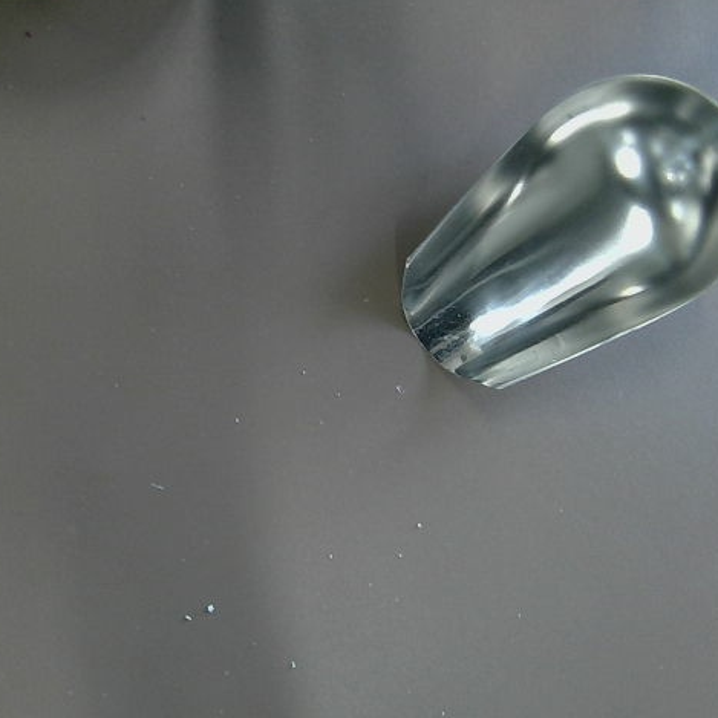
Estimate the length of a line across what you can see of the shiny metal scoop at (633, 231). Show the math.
Actual span ≈ 10.0 cm
Edge pixels: (566, 98), (673, 310)
Span in the image = √((673 − 566)² + (310 − 98)²) = 237 px
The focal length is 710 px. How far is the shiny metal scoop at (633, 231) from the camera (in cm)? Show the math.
Depth = focal length × actual span ÷ span in the image = 710 × 10.0 ÷ 237 = 30.0 cm
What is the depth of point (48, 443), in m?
0.32
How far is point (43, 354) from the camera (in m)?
0.32
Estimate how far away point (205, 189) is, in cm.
32.4
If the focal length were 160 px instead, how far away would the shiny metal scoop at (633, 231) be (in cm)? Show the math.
Depth = focal length × actual span ÷ span in the image = 160 × 10.0 ÷ 237 = 6.8 cm
